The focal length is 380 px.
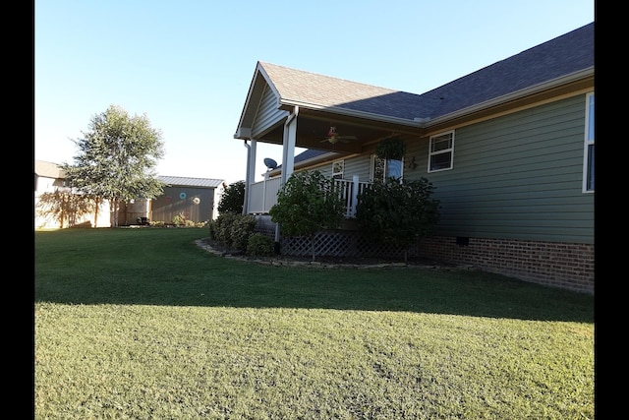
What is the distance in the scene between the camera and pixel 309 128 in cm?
1106

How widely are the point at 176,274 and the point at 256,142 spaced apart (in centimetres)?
662

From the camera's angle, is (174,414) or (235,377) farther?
(235,377)

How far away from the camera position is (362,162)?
13.3m

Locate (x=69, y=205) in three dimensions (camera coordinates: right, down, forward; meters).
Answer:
(-13.00, -0.26, 20.30)

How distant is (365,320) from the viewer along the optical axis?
418cm

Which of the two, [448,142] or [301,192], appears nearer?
[301,192]

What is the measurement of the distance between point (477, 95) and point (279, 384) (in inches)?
345

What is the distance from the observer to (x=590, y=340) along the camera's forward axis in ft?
12.5

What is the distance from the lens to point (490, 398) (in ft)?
8.48

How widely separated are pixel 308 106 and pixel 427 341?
613 cm

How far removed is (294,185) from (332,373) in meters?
5.53

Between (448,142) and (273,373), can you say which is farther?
(448,142)

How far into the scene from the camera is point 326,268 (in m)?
7.74

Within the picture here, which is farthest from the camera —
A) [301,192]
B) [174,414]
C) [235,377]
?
[301,192]

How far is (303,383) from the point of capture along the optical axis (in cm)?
271

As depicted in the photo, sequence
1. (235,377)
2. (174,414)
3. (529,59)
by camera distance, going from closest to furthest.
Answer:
(174,414) → (235,377) → (529,59)

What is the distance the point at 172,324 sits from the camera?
3.86 metres

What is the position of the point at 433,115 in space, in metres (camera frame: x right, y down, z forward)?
(3.10, -2.45, 9.93)

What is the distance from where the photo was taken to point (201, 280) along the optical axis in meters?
6.07

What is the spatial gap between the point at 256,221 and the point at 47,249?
219 inches

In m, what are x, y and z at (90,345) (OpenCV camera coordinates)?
(-1.90, 1.15, 3.25)

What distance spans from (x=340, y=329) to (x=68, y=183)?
2166cm
